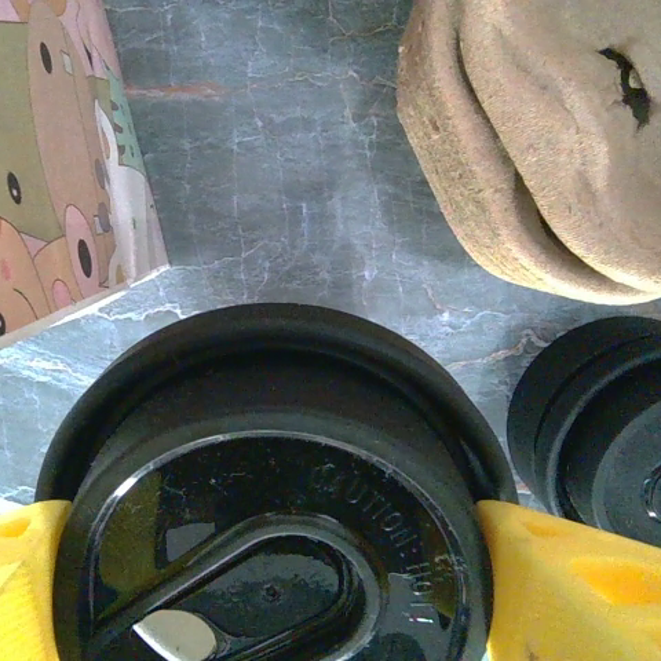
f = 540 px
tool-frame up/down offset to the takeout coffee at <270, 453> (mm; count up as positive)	20
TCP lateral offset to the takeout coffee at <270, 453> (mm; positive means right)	-1
